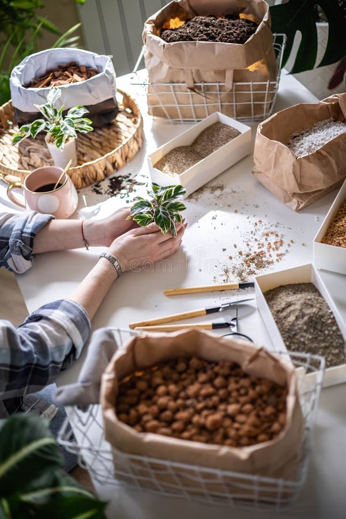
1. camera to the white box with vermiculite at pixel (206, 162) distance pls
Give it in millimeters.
1452 millimeters
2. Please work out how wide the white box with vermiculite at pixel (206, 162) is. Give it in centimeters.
10.8 centimeters
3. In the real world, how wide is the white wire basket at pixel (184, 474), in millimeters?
299 millimeters
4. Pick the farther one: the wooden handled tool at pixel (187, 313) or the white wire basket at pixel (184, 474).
the wooden handled tool
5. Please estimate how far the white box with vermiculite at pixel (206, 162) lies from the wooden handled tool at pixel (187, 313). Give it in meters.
0.359 meters
